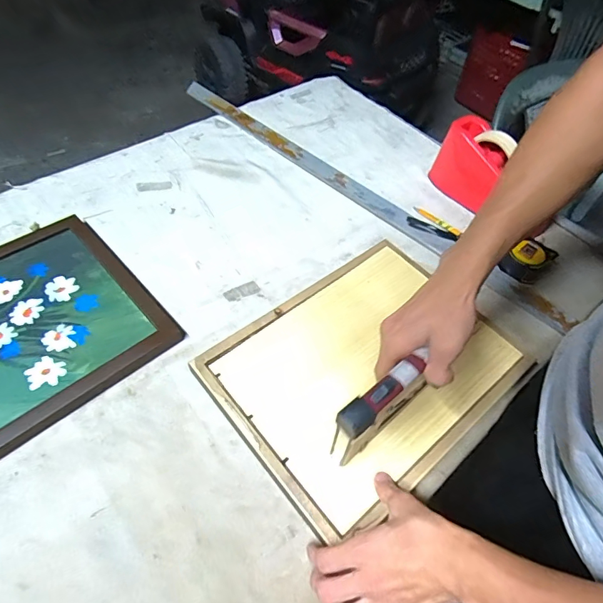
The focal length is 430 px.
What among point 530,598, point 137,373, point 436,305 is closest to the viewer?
point 530,598

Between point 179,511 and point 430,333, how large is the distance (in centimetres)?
29.5

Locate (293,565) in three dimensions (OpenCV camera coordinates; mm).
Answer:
(-7, 246, 400)

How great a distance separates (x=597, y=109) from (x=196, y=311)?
46.1 centimetres

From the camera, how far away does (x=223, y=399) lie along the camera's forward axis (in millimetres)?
472

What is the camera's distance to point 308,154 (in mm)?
761

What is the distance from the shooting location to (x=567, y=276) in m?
0.642

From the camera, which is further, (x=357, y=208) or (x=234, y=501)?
(x=357, y=208)

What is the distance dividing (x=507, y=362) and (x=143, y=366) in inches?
17.10

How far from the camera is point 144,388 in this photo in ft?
1.613

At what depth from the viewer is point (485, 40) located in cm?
214.2

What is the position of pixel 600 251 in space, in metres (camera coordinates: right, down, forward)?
(0.455, -0.077, 0.654)

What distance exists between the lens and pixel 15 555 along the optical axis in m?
0.387

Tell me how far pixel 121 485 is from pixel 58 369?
150mm

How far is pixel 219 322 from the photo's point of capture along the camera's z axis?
21.90 inches

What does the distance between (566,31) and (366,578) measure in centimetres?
173.1

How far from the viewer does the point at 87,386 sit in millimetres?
471

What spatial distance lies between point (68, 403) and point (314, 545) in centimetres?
29.4

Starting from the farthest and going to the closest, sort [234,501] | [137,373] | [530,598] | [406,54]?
[406,54], [137,373], [234,501], [530,598]

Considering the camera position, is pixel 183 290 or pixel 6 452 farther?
pixel 183 290

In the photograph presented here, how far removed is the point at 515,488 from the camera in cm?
41.6

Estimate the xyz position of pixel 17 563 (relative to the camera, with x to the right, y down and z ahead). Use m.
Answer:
(-0.254, 0.235, 0.384)
